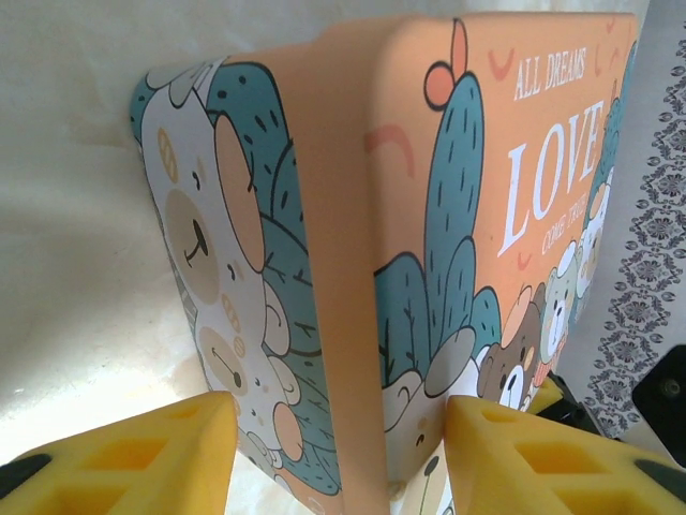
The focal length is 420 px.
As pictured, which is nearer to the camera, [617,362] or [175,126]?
[175,126]

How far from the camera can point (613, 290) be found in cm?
60.6

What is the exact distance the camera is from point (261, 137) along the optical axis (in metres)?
0.07

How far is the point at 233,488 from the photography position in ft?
0.50

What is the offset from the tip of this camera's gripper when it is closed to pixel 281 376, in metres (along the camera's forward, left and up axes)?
(0.003, 0.013, 0.008)

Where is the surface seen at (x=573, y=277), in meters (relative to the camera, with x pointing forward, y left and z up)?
(0.172, -0.098, -0.007)

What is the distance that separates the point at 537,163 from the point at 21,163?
116 mm

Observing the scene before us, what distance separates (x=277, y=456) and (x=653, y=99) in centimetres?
70.1

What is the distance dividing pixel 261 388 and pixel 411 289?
2.21 inches

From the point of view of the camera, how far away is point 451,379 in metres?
0.09

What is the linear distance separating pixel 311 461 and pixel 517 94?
3.79 inches

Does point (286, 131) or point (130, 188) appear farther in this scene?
point (130, 188)

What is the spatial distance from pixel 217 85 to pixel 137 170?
42mm

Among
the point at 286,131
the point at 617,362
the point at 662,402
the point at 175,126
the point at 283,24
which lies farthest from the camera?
the point at 617,362

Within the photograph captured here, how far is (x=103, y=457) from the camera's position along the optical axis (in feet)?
0.22

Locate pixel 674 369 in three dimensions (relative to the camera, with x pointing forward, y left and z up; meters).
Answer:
(0.191, -0.155, -0.050)

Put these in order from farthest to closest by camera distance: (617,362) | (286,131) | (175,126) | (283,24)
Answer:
1. (617,362)
2. (283,24)
3. (175,126)
4. (286,131)

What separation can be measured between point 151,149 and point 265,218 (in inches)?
1.59

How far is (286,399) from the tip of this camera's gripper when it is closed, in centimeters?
1.4

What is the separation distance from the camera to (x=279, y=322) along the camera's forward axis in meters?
0.09

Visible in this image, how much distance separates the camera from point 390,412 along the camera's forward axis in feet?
0.25

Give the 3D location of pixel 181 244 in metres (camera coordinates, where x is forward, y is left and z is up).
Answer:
(0.106, 0.039, 0.004)

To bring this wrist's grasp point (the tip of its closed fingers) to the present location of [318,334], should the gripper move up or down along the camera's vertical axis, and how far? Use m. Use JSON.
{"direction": "up", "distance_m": 0.021}

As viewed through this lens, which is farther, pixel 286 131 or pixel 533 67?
pixel 533 67

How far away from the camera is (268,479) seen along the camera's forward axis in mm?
167

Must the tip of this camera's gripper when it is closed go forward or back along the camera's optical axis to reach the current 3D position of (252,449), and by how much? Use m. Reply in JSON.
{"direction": "forward", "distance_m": 0.038}

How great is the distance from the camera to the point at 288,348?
89 millimetres
